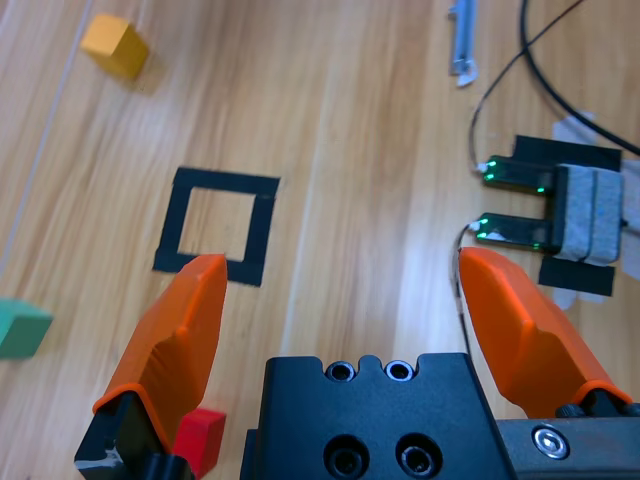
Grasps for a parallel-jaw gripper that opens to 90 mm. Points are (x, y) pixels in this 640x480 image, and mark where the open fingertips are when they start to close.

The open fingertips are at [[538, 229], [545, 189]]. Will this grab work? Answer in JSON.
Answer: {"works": false, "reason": "too_narrow"}

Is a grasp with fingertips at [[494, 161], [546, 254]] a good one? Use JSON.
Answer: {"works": false, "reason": "too_narrow"}

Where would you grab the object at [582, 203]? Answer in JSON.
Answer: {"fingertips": [[535, 260], [548, 160]]}

